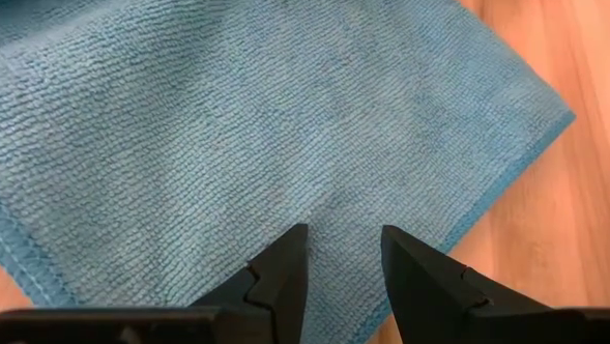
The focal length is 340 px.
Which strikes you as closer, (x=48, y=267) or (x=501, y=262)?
(x=48, y=267)

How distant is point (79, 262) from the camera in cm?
9.5

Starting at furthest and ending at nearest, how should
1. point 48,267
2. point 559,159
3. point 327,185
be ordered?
1. point 559,159
2. point 327,185
3. point 48,267

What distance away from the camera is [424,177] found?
0.131 meters

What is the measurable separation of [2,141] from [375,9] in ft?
0.482

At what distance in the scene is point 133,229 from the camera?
10.1 centimetres

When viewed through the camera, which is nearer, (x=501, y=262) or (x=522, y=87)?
(x=501, y=262)

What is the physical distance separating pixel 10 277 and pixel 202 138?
0.065m

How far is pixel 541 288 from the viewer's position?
126 millimetres

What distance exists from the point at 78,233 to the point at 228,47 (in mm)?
82

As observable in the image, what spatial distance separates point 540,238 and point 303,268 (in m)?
0.107

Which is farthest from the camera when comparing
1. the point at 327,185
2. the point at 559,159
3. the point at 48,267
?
the point at 559,159

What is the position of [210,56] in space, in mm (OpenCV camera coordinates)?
(-35, -43, 126)

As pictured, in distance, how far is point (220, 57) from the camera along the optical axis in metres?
0.128

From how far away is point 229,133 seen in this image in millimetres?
119

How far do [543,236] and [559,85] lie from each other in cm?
8.5

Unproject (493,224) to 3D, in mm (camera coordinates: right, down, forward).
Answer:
(76, 21, 131)

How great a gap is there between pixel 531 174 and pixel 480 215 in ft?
0.127

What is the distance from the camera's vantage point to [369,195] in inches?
4.87

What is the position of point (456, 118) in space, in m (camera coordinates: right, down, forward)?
(0.066, -0.023, 0.144)

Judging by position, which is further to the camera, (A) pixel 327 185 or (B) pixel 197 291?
(A) pixel 327 185

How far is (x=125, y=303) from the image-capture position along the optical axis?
0.094 metres

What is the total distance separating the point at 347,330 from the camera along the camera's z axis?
4.16 inches
